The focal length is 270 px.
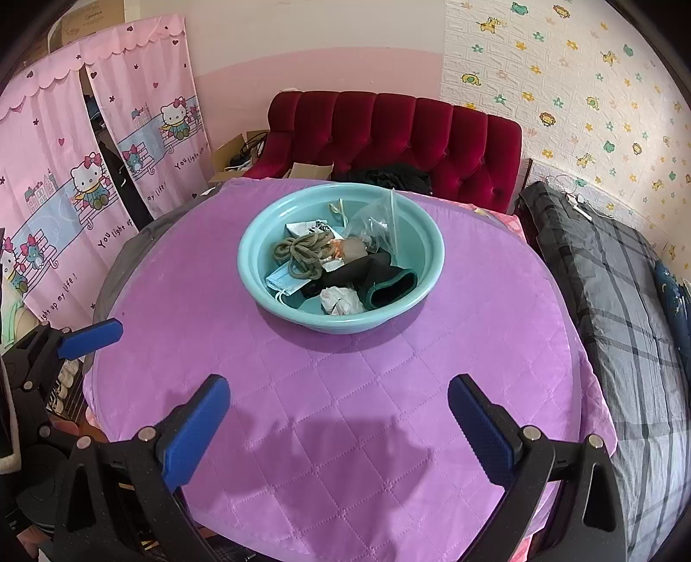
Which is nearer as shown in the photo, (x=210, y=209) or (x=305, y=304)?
(x=305, y=304)

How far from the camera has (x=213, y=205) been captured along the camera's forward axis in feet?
1.80

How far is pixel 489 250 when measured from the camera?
436mm

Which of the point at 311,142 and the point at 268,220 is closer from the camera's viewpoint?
the point at 268,220

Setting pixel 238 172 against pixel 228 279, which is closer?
pixel 228 279

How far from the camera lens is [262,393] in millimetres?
312

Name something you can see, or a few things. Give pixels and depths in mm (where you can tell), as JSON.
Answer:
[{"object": "blue face mask", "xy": [285, 283], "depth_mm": 350}, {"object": "clear plastic bag", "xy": [380, 216]}, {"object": "light blue basin", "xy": [255, 277], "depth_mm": 314}, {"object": "red tufted sofa", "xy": [397, 134], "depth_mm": 1012}, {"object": "coiled olive rope", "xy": [302, 255]}, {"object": "crumpled white tissue", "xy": [341, 301], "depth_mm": 333}]

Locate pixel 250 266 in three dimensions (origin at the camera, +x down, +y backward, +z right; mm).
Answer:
(-42, -322, -114)

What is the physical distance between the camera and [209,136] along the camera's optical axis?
4.471ft

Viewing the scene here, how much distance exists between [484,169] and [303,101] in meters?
0.92

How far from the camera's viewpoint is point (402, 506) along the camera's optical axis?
0.22 meters

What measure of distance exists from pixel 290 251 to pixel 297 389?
0.18 metres

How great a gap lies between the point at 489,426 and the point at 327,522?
0.833ft

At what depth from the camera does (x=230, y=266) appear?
440 millimetres

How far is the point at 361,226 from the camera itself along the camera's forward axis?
15.08 inches

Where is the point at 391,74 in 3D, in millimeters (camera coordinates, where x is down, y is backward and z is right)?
(-1066, -901, 239)

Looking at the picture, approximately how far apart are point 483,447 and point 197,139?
72.40 inches

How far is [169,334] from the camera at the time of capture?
1.185ft
